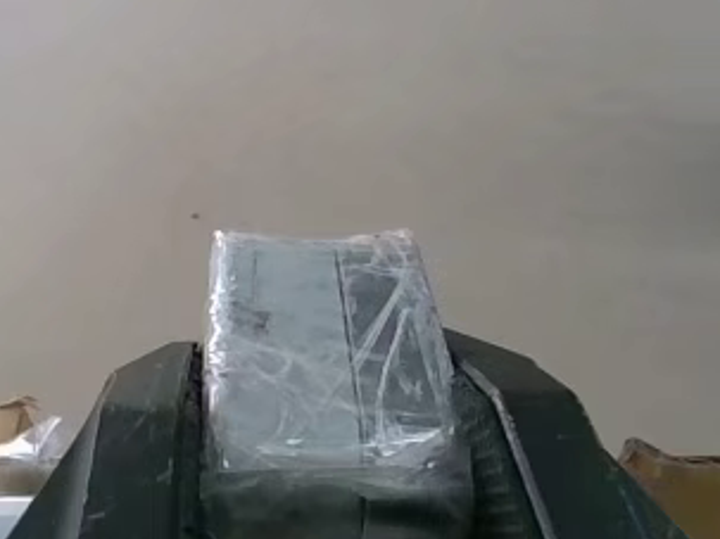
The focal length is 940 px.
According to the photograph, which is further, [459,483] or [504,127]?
[504,127]

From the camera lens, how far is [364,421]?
7.7 centimetres

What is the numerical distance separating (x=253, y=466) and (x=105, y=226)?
0.683ft

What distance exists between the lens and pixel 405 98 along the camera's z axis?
0.332 meters

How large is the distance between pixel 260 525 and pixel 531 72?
30.0 centimetres

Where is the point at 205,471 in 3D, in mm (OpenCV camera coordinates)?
(-12, 16, 73)

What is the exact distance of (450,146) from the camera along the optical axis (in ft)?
1.010

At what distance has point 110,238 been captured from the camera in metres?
0.264

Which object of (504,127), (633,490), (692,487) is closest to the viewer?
(633,490)

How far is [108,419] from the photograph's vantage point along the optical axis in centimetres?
7.5

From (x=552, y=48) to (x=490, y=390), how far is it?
30.7 centimetres

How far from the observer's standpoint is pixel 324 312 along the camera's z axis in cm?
8.9

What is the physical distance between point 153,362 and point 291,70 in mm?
274

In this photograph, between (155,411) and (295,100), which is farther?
(295,100)

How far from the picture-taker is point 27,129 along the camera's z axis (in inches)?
12.22

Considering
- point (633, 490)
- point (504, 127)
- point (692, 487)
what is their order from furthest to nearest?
point (504, 127) > point (692, 487) > point (633, 490)

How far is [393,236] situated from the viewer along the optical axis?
100 millimetres

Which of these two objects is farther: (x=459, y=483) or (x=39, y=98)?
(x=39, y=98)

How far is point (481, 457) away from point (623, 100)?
0.280m

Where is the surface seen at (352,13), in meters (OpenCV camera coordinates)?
(-0.004, -0.105, 0.389)

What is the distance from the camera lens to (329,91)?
0.336 meters

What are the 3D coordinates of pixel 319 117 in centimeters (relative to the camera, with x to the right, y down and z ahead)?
(-1.4, -5.1, 32.0)

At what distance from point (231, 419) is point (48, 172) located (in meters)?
0.235
